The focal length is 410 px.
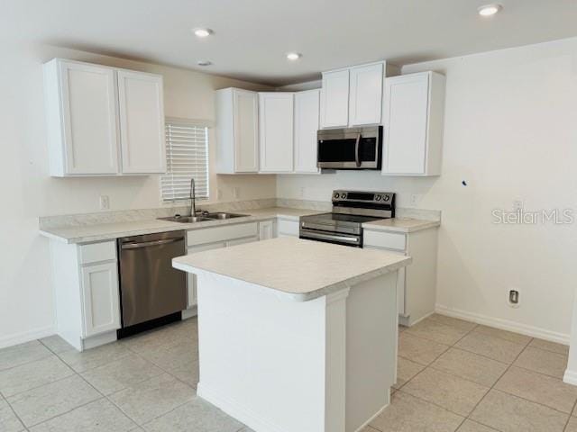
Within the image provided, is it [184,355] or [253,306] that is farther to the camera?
[184,355]

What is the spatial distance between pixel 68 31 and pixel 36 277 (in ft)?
6.58

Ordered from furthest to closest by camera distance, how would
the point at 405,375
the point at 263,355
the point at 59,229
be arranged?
the point at 59,229 > the point at 405,375 > the point at 263,355

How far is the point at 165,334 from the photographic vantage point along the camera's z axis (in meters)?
3.56

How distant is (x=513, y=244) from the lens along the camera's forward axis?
11.7ft

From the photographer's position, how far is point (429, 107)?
12.0ft

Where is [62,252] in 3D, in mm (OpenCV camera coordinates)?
(-1848, 299, 3326)

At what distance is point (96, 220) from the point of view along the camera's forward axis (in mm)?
3697

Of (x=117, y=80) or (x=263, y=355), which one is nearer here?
(x=263, y=355)

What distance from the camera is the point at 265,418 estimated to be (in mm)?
2205

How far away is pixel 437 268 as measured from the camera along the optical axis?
13.2ft

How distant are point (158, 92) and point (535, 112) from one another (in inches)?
129

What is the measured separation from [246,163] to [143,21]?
6.71ft

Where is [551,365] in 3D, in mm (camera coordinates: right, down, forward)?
(1933, 1104, 2988)

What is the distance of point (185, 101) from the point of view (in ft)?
14.1

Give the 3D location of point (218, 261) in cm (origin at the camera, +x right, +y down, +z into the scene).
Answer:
(-40, 26, 233)

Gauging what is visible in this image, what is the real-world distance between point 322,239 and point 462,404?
2.04 metres

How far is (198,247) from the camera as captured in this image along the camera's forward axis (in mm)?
3867

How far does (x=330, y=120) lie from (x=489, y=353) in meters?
2.62

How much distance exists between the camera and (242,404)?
2328mm

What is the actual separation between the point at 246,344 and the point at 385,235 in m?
1.91

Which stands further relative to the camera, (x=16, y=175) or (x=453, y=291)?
(x=453, y=291)

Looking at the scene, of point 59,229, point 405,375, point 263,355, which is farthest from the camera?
point 59,229
